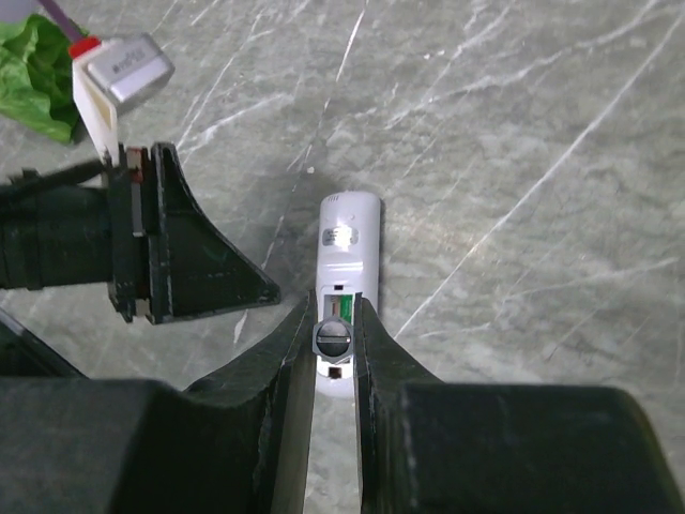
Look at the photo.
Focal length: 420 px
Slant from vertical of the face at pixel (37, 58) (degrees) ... 20
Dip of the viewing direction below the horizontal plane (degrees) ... 63
